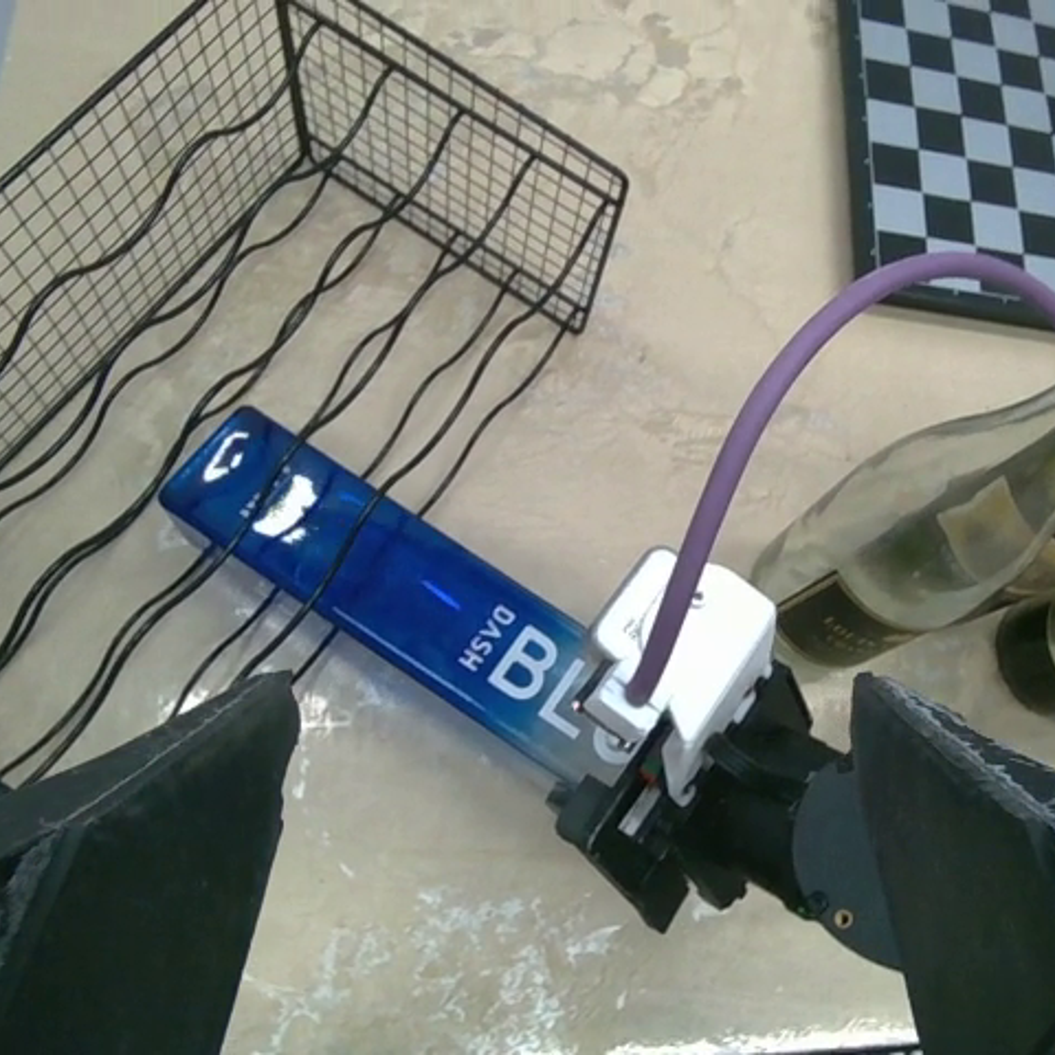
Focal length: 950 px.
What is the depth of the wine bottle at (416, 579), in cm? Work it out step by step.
Physical size ≈ 5.6 cm
Edges: (372, 648), (445, 536)
Size in the image = √((445 − 372)² + (648 − 536)²) = 134 px
Depth = focal length × physical size / size in the image = 950 × 5.6 / 134 = 39.7 cm
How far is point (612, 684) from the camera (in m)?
0.278
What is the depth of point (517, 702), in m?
0.391
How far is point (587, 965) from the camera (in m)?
0.459
